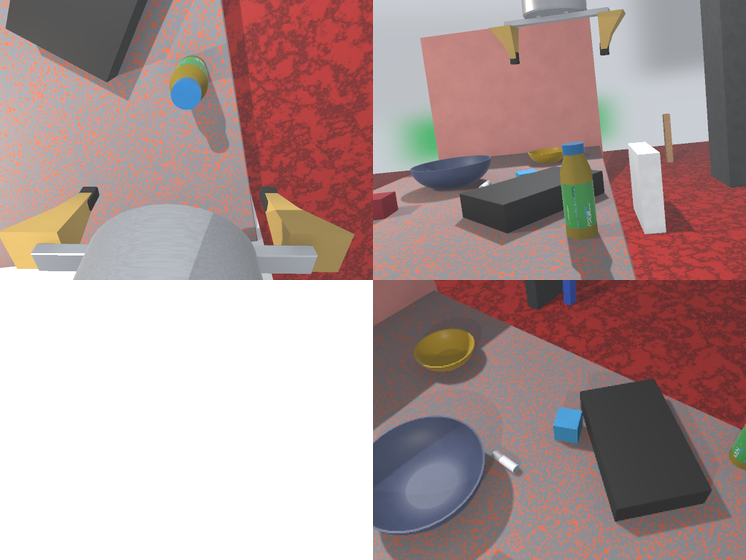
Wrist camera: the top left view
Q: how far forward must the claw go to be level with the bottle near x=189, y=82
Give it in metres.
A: 0.108 metres
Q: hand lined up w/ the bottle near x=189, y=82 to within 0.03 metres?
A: no
